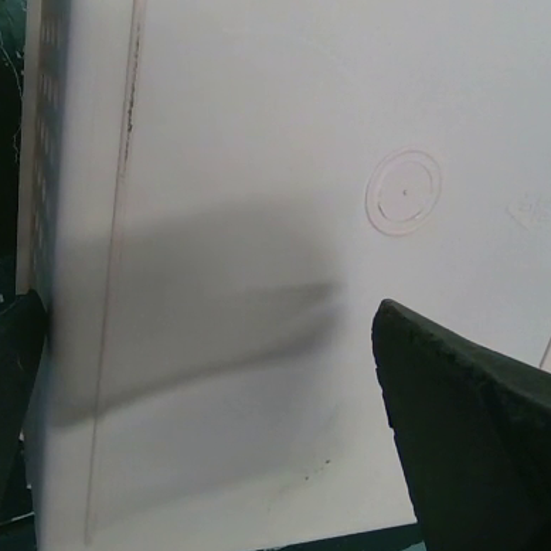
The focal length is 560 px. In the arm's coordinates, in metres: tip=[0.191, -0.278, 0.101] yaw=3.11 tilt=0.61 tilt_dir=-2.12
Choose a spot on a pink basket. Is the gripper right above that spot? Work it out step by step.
Pink basket: pixel (336, 111)
Going straight down, the gripper lands at: (205, 312)
Offset right in the image ≈ 0.033 m
Offset up in the image ≈ 0.052 m
Image right, in the arm's axes = (cos(yaw), sin(yaw)) = (cos(3.11), sin(3.11)) = (-1.000, 0.032)
Image up, in the arm's axes = (-sin(yaw), cos(yaw)) = (-0.032, -1.000)
Move = offset right · image right + offset up · image up = 0.033 · (-1.000, 0.032) + 0.052 · (-0.032, -1.000) = (-0.035, -0.051) m
New position = tip + move = (0.191, -0.278) + (-0.035, -0.051) = (0.156, -0.329) m
Length of the move = √((-0.035)² + (-0.051)²) = 0.062 m
Lined up (within 0.02 m)? 0.062 ≥ 0.02, so no
